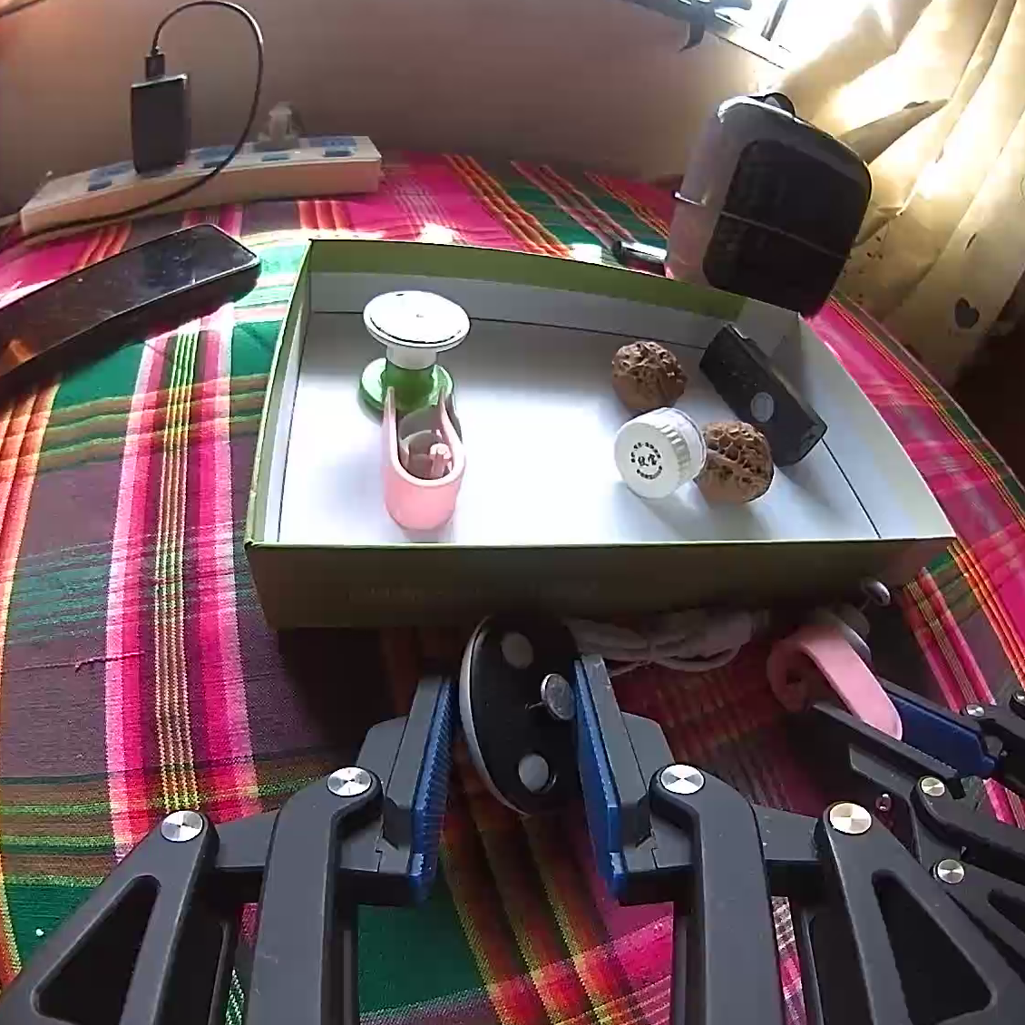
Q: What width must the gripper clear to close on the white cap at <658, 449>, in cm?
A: about 3.1 centimetres
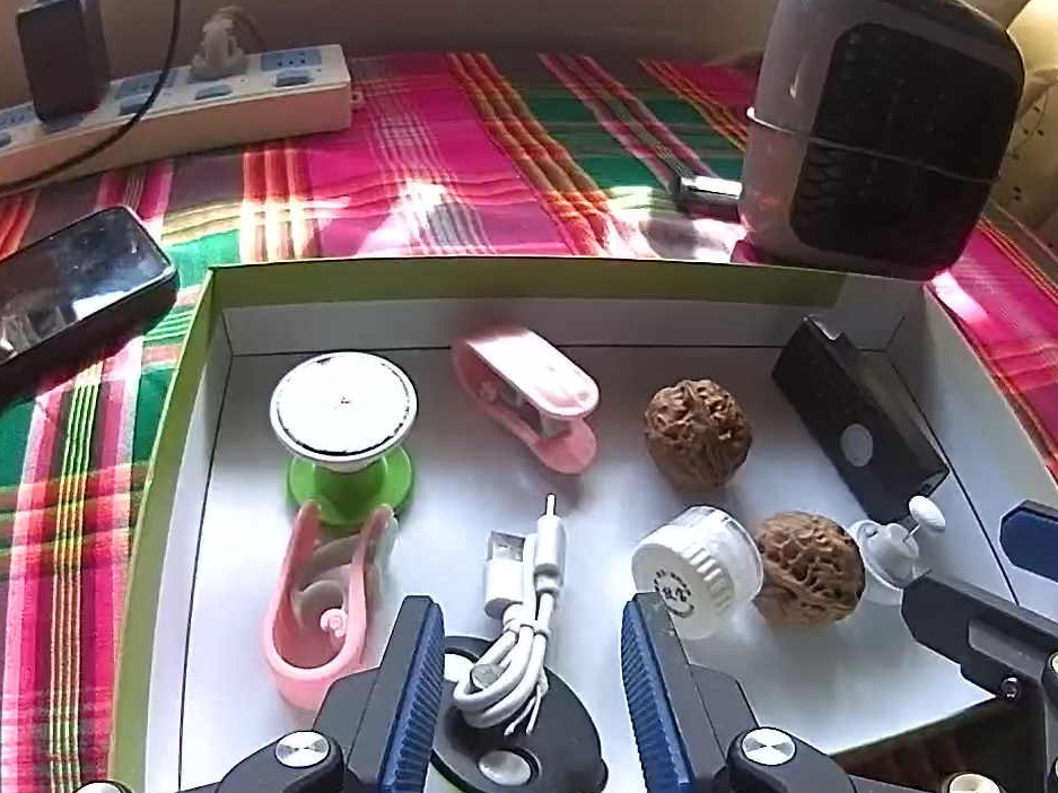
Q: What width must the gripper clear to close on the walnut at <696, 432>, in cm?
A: about 2.8 centimetres
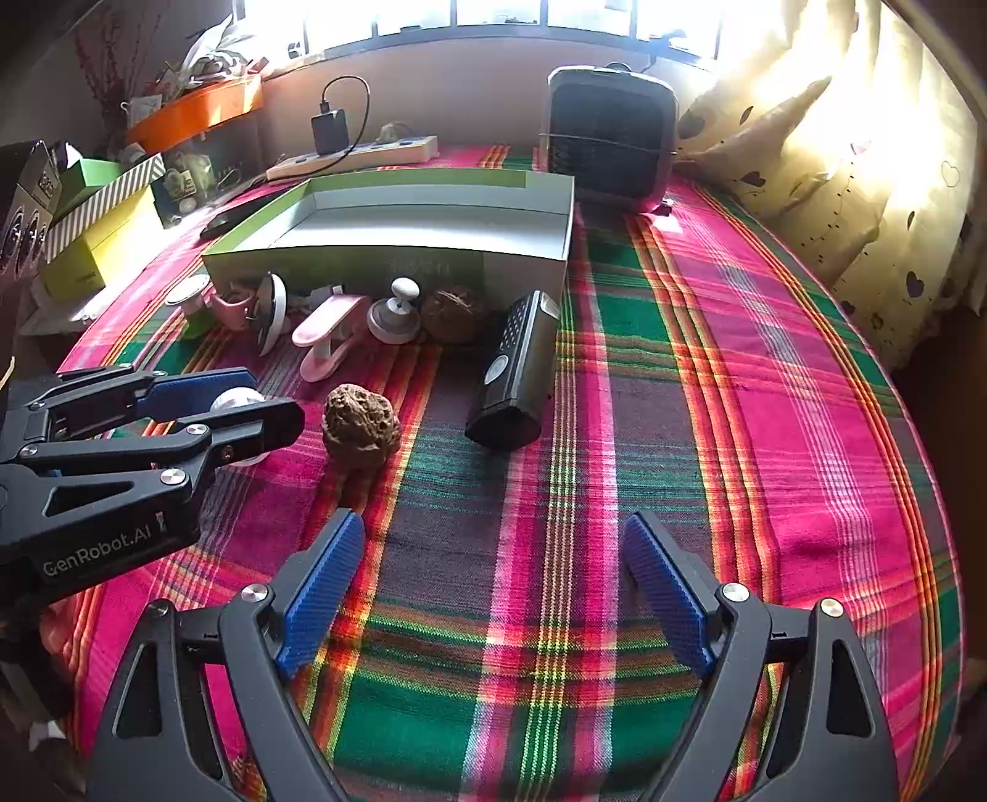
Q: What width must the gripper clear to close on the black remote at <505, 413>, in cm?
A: about 2.4 centimetres
